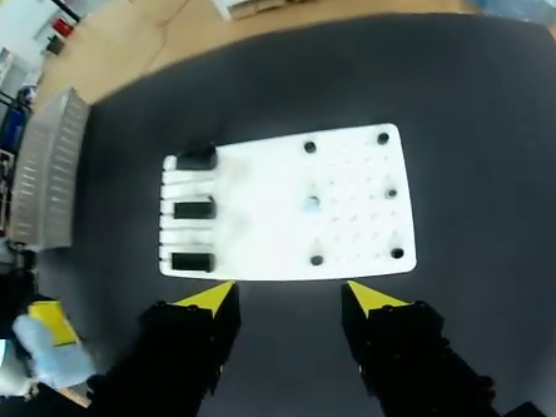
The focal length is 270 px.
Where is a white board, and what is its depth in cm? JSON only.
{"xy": [296, 205], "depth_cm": 27.9}
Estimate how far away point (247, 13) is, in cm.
137.2
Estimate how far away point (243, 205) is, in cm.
29.1
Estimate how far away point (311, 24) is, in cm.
34.1
